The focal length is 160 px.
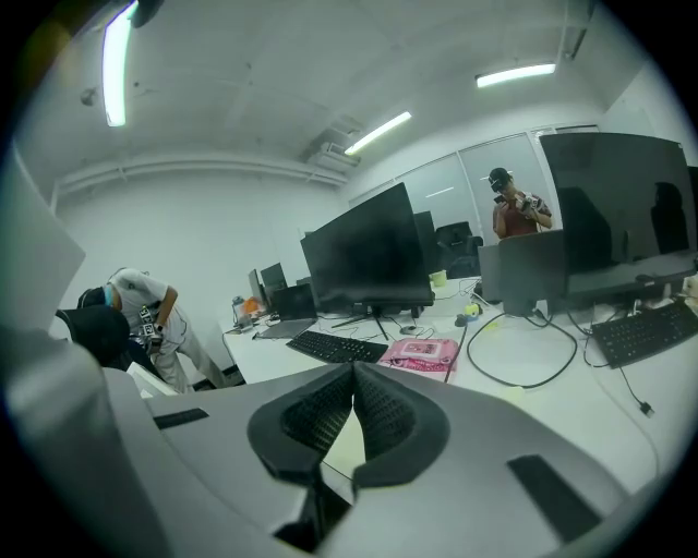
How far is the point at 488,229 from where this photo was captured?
221.8cm

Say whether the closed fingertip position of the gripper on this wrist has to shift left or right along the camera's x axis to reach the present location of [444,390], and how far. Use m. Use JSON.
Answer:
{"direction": "right", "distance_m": 0.050}

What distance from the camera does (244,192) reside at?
2.42 meters

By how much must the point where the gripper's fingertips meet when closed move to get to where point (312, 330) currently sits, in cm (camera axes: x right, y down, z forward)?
(-18.7, 20.0, 69.1)

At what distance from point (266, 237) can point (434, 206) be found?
3.09 meters

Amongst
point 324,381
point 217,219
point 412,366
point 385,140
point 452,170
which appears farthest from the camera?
point 385,140

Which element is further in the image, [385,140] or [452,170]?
[385,140]

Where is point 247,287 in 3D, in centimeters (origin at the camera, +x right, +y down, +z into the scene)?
(-163.9, 10.6, 235.2)

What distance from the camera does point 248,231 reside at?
2444 mm

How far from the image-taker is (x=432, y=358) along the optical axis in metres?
0.34

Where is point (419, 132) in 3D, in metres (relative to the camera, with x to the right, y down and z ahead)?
(1.339, -2.913, 2.460)

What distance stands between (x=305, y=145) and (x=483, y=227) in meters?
3.82

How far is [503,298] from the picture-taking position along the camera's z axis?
41.0cm

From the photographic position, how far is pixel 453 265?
131.2cm

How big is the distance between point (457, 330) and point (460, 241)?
4.069ft

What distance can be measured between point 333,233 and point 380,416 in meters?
0.67

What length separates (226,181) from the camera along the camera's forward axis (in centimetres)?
217.6

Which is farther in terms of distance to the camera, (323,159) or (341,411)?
(323,159)

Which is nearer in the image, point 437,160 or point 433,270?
point 433,270

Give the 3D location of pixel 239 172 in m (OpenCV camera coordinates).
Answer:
(-2.027, -1.959, 2.346)

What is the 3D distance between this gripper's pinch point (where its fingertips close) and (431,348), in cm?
35.8

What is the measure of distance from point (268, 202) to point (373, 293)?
308.9cm

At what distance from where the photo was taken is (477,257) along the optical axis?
4.092 feet

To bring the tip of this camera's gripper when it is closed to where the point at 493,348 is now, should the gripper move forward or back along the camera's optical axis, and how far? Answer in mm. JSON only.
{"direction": "forward", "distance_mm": 215}

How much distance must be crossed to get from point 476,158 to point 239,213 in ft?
13.47

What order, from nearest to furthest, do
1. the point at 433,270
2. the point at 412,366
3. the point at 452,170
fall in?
the point at 412,366, the point at 433,270, the point at 452,170

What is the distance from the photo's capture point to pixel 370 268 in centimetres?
59.0
